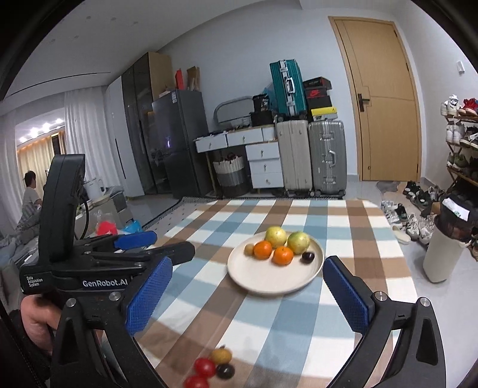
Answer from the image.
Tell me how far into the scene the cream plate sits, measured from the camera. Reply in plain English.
Roughly 34.8cm.

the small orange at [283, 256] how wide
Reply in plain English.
4.0cm or so.

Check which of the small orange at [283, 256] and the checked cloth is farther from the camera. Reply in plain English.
My answer is the small orange.

